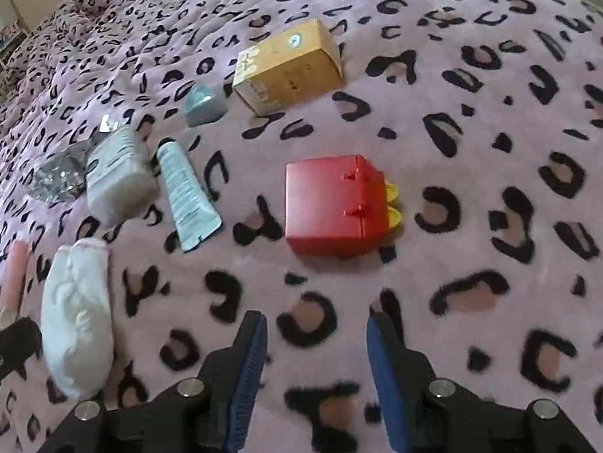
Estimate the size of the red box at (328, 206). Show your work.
Real size: about 6.4 cm
Edges: (284, 206), (393, 206)
Apparent size = 393 - 284 = 109 px
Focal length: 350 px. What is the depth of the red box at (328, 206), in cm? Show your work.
Distance = focal length * real size / apparent size = 350 * 6.4 / 109 = 20.6 cm
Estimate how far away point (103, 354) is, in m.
0.20
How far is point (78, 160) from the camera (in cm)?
28.9
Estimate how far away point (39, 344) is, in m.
0.13
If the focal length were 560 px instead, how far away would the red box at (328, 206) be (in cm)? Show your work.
Distance = focal length * real size / apparent size = 560 * 6.4 / 109 = 32.9 cm
